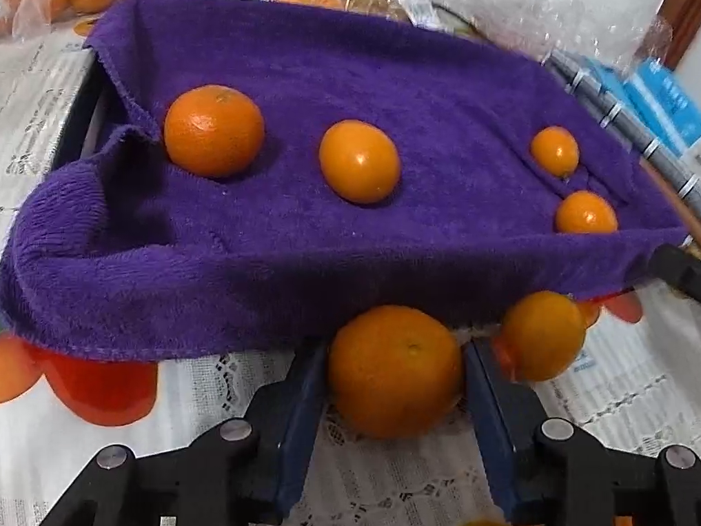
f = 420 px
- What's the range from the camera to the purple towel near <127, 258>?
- 9cm
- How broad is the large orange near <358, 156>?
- 4cm
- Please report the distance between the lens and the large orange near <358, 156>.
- 17cm
